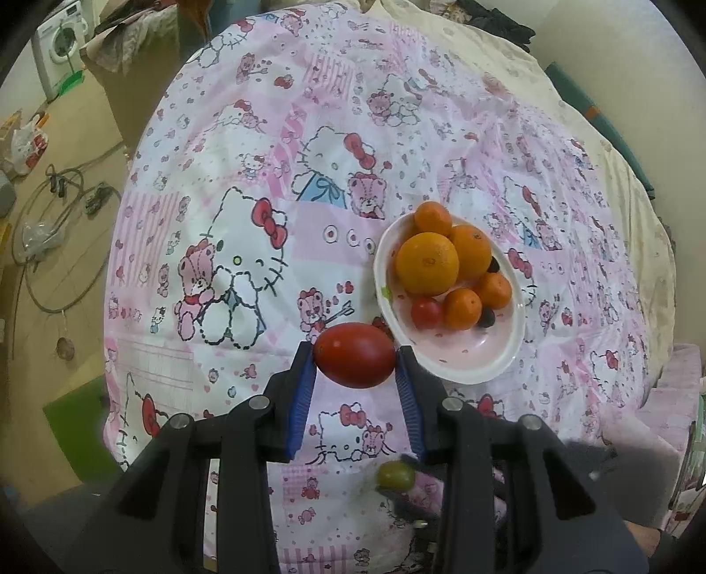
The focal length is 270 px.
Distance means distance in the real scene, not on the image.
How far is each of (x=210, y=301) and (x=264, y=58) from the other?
35.4cm

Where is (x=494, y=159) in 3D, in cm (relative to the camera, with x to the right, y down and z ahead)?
(25.0, -22.2, 40.4)

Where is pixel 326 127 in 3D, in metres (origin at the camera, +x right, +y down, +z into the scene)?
(-0.036, -0.201, 0.309)

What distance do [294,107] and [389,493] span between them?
0.433 m

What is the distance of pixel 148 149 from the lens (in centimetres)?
20.9

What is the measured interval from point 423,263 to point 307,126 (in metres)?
0.225

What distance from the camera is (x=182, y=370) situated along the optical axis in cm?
17.0

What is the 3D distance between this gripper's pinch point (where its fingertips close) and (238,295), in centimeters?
11.6

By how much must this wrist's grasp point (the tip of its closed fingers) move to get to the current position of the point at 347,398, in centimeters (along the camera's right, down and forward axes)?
(-0.6, 6.3, 8.6)

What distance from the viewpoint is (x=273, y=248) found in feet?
0.743

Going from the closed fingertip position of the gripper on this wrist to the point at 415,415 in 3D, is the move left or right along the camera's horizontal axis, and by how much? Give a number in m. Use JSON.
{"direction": "right", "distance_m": 0.020}

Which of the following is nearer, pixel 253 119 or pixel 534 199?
pixel 253 119

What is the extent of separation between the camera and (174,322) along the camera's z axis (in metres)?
0.183

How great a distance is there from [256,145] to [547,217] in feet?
1.565

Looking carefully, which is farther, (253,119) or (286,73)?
(286,73)

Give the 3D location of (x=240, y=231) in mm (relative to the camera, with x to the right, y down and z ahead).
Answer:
(-95, -44, 211)

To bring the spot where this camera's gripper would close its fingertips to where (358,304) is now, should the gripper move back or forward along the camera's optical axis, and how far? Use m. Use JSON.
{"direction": "forward", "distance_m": 0.116}

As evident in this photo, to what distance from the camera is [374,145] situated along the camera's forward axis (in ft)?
1.059

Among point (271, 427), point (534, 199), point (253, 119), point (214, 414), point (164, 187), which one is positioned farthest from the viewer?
point (534, 199)

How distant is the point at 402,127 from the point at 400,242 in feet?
0.656

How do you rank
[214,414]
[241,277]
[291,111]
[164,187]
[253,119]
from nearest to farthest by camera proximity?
[214,414] < [241,277] < [164,187] < [253,119] < [291,111]

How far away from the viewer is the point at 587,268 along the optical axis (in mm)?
371

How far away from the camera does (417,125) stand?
1.156 ft

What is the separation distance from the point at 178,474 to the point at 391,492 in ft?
0.602

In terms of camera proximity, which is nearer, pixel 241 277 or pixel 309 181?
pixel 241 277

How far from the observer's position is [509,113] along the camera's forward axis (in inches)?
17.48

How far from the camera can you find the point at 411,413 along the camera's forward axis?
0.085 metres
